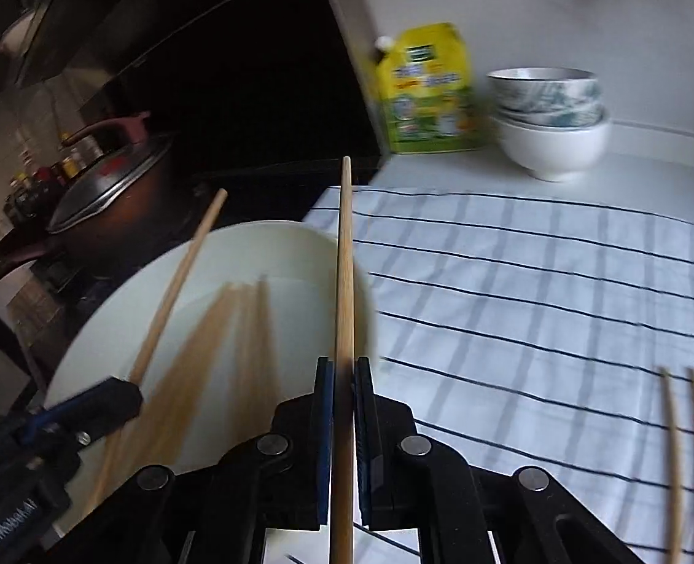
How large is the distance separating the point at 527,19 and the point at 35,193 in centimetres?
75.6

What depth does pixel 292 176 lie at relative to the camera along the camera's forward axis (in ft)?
1.889

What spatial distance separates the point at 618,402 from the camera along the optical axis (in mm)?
188

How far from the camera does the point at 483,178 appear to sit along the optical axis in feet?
1.349

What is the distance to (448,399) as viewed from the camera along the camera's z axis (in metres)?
0.236

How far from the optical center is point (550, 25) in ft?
1.050

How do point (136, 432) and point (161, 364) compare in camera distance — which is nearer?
point (136, 432)

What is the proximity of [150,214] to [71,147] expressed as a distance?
0.910 metres

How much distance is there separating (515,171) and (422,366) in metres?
0.280

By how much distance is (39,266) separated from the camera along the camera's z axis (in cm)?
65.1

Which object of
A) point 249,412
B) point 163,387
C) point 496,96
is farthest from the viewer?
point 496,96

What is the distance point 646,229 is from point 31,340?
90.3 cm

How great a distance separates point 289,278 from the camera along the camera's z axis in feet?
1.094

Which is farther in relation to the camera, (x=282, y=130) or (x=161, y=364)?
(x=282, y=130)

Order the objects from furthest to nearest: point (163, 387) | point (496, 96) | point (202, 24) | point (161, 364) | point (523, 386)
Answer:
1. point (202, 24)
2. point (496, 96)
3. point (161, 364)
4. point (163, 387)
5. point (523, 386)

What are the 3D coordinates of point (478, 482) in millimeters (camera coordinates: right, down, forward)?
(29, 43, 70)

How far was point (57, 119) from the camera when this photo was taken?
982 mm

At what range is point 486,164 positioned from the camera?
431 mm

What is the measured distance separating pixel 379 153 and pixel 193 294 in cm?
31.0

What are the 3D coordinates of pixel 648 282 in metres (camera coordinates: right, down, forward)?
(0.248, 0.000, 0.237)

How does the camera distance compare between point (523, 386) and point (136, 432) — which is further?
point (136, 432)

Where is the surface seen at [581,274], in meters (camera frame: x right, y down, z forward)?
(0.193, -0.006, 0.267)

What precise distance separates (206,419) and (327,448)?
0.671 feet
